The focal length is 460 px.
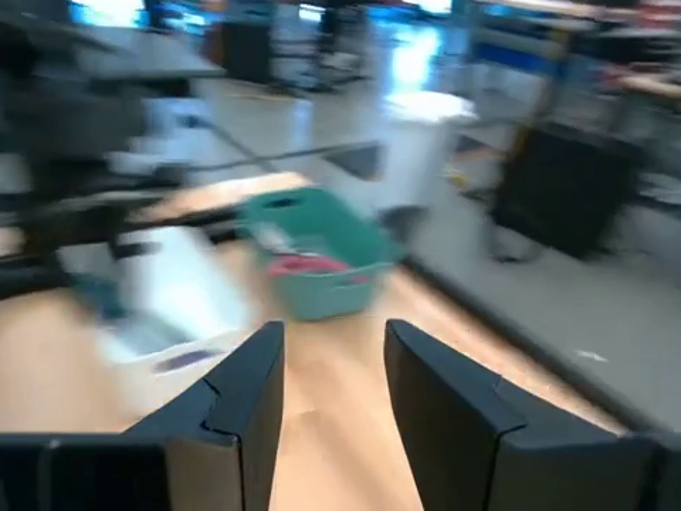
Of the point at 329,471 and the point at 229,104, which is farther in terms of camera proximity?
the point at 229,104

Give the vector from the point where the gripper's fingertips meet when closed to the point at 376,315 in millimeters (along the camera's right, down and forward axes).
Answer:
(43, 56, 470)

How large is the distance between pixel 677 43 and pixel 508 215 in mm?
1212

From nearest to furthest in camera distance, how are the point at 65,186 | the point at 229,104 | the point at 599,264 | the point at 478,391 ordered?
1. the point at 478,391
2. the point at 65,186
3. the point at 599,264
4. the point at 229,104

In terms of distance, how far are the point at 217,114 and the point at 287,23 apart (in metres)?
1.639

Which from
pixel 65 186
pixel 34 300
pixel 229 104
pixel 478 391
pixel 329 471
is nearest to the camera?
pixel 478 391

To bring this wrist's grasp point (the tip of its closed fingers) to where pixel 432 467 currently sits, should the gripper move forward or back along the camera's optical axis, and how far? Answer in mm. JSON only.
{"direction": "back", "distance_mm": 28}

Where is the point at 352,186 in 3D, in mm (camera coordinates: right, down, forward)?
(66, -429, 2903)

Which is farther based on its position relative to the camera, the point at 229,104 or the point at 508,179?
the point at 229,104

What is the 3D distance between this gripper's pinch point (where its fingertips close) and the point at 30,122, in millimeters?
255

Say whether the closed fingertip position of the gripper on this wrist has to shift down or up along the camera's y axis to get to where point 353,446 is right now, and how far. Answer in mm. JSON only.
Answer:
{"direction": "down", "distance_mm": 154}

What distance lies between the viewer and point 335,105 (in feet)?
14.232

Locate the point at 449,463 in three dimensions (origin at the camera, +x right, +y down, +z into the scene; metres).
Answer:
(0.017, 0.033, 0.074)

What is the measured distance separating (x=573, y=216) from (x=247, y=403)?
2.587 m

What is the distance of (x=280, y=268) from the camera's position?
515mm

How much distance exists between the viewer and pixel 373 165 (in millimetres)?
3220

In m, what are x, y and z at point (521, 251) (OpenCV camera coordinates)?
(0.909, -0.017, 2.428)

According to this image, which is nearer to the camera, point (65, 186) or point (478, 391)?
point (478, 391)

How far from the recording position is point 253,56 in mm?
4467

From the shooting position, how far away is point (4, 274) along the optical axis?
1.642ft

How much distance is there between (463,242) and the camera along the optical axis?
2494 millimetres

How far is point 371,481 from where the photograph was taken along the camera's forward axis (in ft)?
1.284

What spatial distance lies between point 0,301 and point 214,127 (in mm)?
3289

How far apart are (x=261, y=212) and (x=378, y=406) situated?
1.044ft

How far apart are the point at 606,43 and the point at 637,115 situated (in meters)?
0.473

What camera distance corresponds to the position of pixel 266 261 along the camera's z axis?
567mm

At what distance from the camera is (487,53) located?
439.5 centimetres
